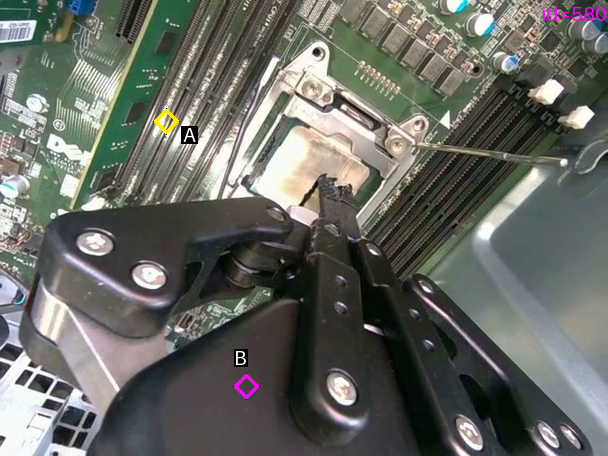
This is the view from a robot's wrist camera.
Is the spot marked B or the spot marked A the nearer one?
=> the spot marked B
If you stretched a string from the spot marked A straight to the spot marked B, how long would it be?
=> Roughly 0.137 meters.
